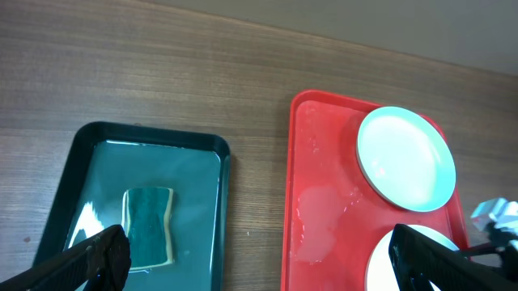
Which way the green-topped sponge moves to reach the red tray @ [341, 217], left or right in the image: right.
Which way the green-topped sponge moves to reach the white plate @ [407, 166], left or right in the image: right.
In image terms, the vertical direction the red tray @ [341, 217] must move to reach the white plate @ [407, 166] is up.
